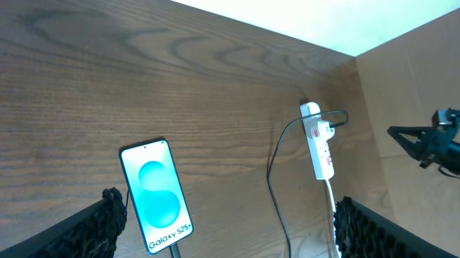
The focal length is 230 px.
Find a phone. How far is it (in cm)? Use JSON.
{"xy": [146, 157], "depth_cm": 35.2}
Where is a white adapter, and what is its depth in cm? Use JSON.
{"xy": [320, 132], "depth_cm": 57.3}
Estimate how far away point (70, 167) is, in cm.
29.9
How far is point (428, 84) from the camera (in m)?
0.745
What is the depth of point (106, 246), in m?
0.088
